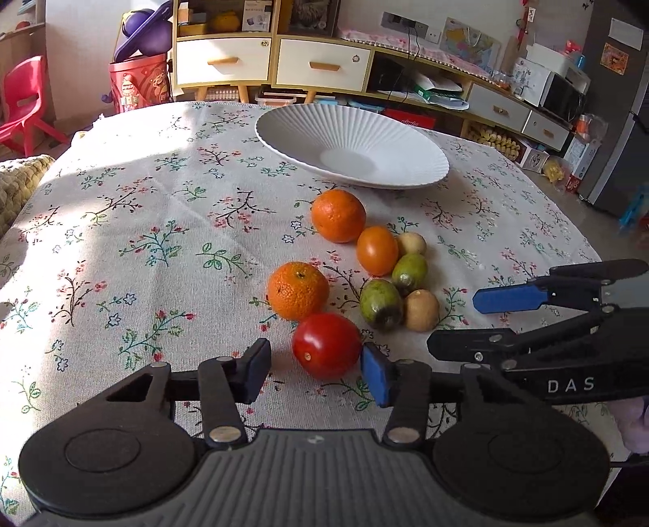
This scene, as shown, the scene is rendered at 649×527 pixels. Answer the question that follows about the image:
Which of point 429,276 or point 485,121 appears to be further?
point 485,121

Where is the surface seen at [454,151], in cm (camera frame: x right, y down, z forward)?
(24.1, -21.8, 45.2)

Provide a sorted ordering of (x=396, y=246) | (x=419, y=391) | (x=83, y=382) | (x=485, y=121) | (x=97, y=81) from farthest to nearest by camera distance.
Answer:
(x=485, y=121) > (x=97, y=81) > (x=396, y=246) > (x=83, y=382) > (x=419, y=391)

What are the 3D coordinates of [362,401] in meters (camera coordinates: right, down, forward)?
(0.025, 0.067, 0.153)

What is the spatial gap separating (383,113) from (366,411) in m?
1.38

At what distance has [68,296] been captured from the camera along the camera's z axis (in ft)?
0.52

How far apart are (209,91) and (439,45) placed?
1.18 meters

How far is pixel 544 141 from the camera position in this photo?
1.35 meters

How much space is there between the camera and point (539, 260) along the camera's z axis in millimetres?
277

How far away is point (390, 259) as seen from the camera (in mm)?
209

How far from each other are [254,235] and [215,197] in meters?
0.06

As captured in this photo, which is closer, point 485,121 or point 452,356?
point 452,356

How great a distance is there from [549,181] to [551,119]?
42.2 cm

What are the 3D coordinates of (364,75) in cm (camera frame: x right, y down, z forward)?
(19.7, -82.6, 102.4)

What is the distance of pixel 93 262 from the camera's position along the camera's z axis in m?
0.18

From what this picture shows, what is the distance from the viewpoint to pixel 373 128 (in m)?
0.35

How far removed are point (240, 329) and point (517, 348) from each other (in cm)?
14.8

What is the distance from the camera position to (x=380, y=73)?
1058mm

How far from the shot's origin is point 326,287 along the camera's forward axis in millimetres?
178

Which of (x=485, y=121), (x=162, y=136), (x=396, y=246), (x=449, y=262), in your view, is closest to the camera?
(x=396, y=246)

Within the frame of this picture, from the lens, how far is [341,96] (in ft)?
3.77

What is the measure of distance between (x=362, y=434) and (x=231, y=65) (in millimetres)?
1230
